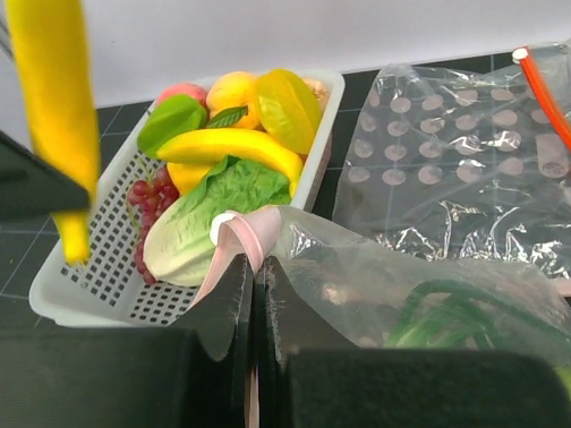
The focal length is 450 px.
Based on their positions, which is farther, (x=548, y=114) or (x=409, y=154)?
(x=409, y=154)

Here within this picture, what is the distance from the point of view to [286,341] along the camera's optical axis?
0.077 meters

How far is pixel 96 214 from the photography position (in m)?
0.502

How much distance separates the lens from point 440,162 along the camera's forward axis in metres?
0.508

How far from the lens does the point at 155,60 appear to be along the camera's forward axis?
0.761m

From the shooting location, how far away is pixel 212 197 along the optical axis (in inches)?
17.66

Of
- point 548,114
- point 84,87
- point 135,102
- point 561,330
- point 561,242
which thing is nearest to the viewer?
point 84,87

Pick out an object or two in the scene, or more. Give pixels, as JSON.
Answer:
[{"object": "zip-top bag", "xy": [409, 273]}]

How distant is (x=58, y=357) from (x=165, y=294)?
0.501 metres

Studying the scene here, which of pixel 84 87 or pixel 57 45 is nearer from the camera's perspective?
pixel 57 45

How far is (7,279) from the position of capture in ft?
2.046

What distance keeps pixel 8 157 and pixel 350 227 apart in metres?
0.342

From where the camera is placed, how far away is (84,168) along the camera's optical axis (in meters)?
0.245

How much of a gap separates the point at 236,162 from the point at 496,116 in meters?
0.309

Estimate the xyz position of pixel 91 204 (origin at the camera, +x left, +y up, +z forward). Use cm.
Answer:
(11.1, 0.5, 24.7)

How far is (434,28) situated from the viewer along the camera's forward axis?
0.609 metres

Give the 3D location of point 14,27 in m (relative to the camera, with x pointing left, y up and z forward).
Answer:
(0.123, 0.085, 0.194)
